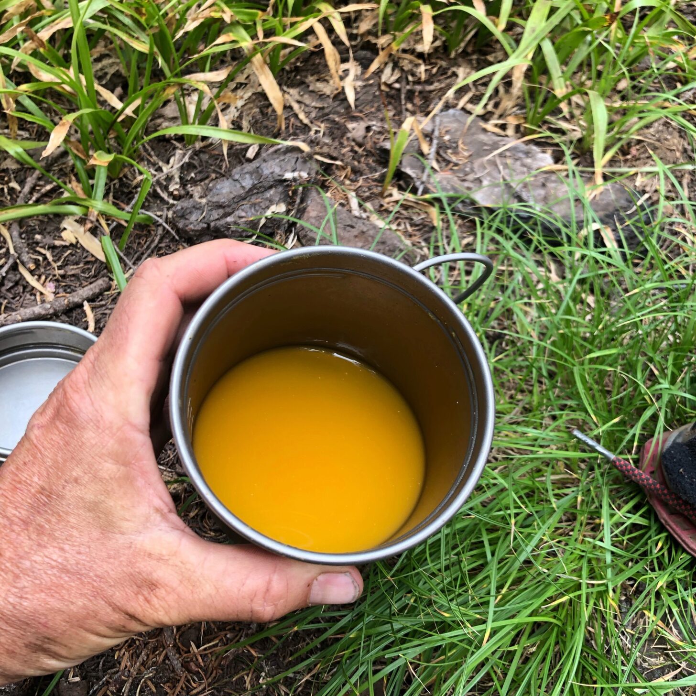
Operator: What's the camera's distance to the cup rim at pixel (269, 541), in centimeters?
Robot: ~24.4 centimeters
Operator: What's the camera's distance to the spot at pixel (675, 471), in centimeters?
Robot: ~34.9 centimeters
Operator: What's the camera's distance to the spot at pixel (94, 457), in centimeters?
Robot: ~27.9 centimeters
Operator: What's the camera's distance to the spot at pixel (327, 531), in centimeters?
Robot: ~31.4 centimeters
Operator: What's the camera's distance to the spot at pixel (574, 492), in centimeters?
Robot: ~35.5 centimeters
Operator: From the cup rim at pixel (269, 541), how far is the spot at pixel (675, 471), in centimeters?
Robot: ~17.9 centimeters
